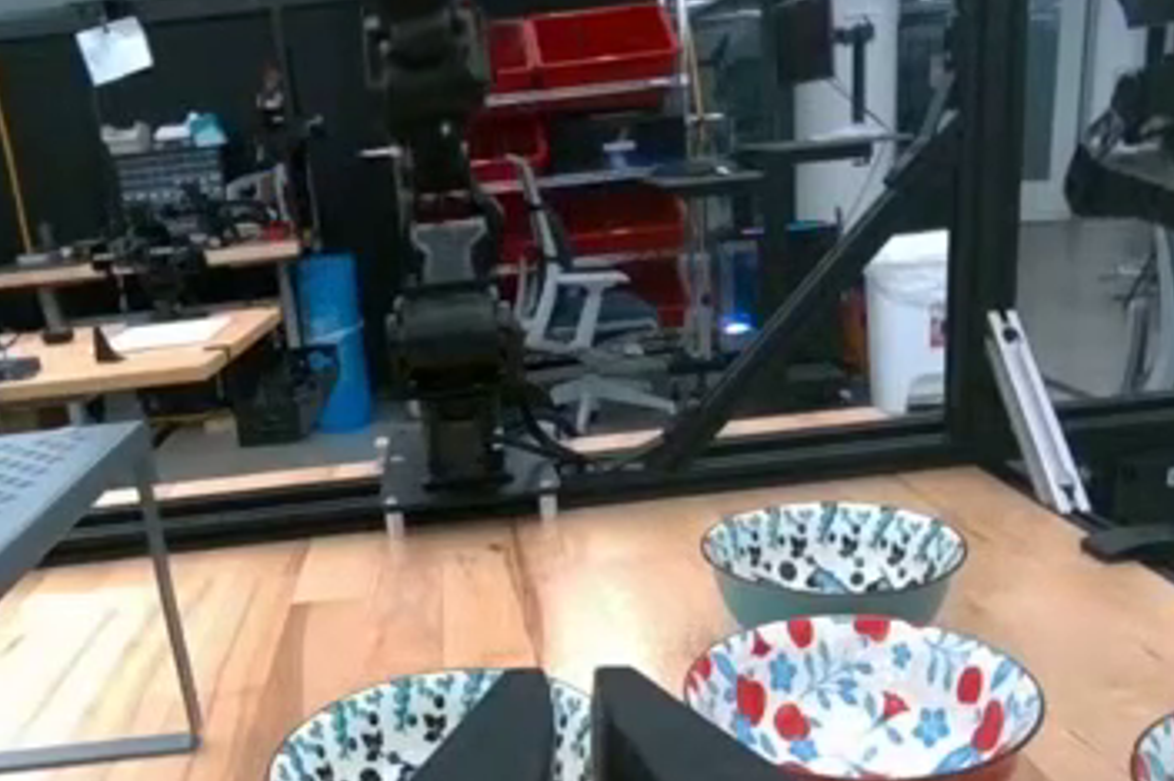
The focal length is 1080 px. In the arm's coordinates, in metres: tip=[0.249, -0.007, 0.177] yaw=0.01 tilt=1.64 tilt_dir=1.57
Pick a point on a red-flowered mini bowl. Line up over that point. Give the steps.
Red-flowered mini bowl: at (882, 705)
Spot straight below the gripper: below the image
Error right in the image ≈ 0.137 m
Error up in the image ≈ 0.291 m
Image right, in the arm's axes = (cos(yaw), sin(yaw)) = (cos(0.01), sin(0.01)) = (1.000, 0.010)
Image up, in the arm's axes = (-sin(yaw), cos(yaw)) = (-0.010, 1.000)
Move = error right × image right + error up × image up = 0.137 × (1.000, 0.010) + 0.291 × (-0.010, 1.000) = (0.134, 0.292) m
Target = tip + move = (0.249, -0.007) + (0.134, 0.292) = (0.383, 0.285) m
Length of the move = √(0.134² + 0.292²) = 0.321 m
Already lined up (within 0.02 m)? 0.321 ≥ 0.02, so no
